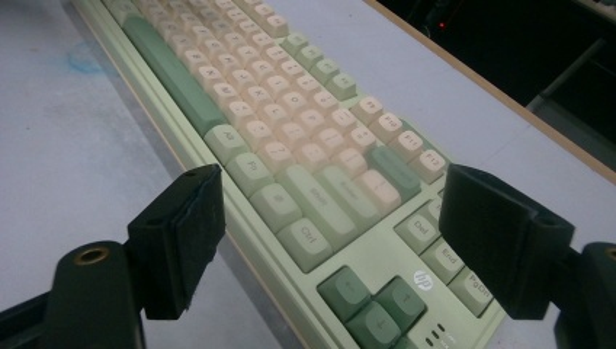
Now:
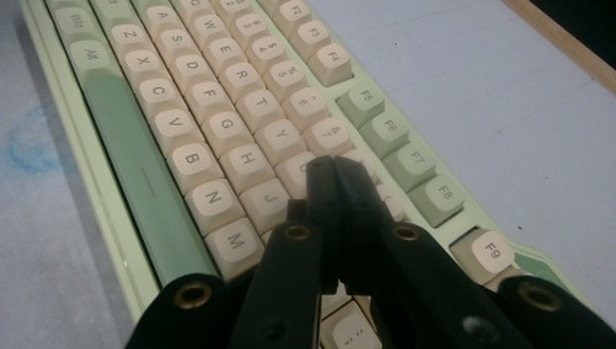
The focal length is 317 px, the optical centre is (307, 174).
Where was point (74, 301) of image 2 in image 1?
[123, 131]
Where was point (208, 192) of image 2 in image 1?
[207, 70]
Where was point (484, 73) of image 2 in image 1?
[381, 57]
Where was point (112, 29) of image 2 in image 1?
out of view
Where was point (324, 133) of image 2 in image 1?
[273, 53]
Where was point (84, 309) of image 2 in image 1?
[129, 135]
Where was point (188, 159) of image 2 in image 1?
[194, 56]
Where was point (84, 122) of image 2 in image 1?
[125, 40]
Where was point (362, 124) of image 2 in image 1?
[296, 53]
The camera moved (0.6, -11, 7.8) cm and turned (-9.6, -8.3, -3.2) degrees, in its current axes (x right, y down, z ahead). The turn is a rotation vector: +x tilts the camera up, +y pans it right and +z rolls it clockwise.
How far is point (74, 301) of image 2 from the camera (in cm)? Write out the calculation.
In image 1: (123, 131)
Lens distortion: small
Without the rotation = (123, 131) rotated by (9.6, 8.3, 3.2) degrees = (178, 71)
Shift in y = 71 − 301 = -230 px
Pixels from centre = 71 − 174 = -103 px
Depth = (focal length × move down − pixels from centre × move ahead) ÷ shift = (317 × (-11) − (-103) × 7.8) ÷ (-230) = (-3487 − (-803.4)) ÷ (-230) = -2683.6 ÷ (-230) = 11.7 cm
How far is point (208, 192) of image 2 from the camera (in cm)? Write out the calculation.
In image 1: (207, 70)
Lens distortion: small
Without the rotation = (207, 70) rotated by (9.6, 8.3, 3.2) degrees = (258, 7)
Shift in y = 7 − 192 = -185 px
Pixels from centre = 7 − 174 = -167 px
Depth = (focal length × move down − pixels from centre × move ahead) ÷ shift = (317 × (-11) − (-167) × 7.8) ÷ (-185) = (-3487 − (-1302.6)) ÷ (-185) = -2184.4 ÷ (-185) = 11.8 cm
